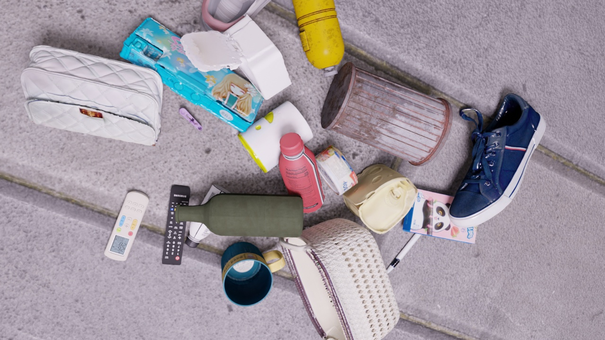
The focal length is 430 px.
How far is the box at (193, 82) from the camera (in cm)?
70.8
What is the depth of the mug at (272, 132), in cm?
75.5
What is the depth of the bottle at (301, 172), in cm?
73.6
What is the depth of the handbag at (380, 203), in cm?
79.8
